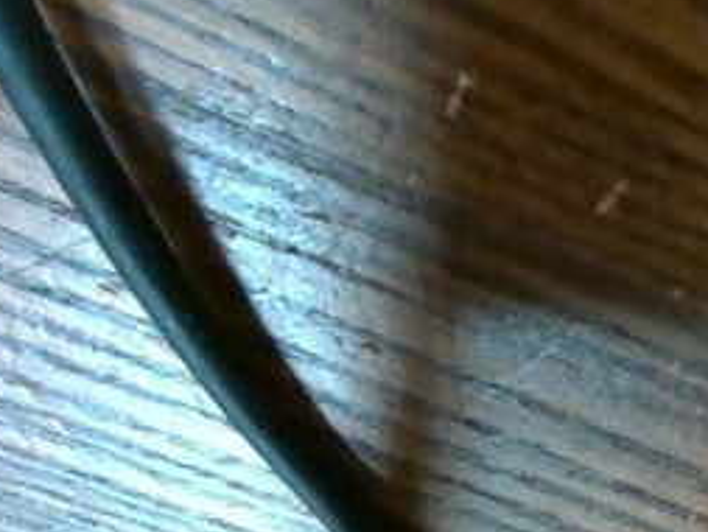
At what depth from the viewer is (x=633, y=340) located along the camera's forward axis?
6.9 centimetres

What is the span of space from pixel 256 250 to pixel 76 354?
2.0 centimetres

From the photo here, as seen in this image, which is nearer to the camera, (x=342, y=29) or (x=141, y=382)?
(x=342, y=29)

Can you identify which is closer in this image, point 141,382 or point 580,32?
point 580,32

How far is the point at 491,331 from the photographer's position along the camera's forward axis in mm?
71

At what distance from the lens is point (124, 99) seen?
67mm

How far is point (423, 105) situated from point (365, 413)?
29 millimetres

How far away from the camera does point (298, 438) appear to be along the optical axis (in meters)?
0.082

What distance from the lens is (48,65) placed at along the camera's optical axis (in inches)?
2.57

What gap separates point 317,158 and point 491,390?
24 millimetres

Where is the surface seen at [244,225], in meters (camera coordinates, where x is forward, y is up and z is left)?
(0.071, 0.003, 0.008)

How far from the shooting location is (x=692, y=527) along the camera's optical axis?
0.259 feet

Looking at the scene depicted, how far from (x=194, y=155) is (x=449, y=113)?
0.061 ft

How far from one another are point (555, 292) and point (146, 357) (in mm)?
35

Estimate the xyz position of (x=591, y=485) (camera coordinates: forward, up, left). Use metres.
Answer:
(0.078, -0.020, -0.021)

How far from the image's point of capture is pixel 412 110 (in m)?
0.062

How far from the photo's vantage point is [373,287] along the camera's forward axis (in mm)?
71

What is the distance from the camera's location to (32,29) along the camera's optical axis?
0.064 meters

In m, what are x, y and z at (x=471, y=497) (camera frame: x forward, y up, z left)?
(0.082, -0.021, -0.011)
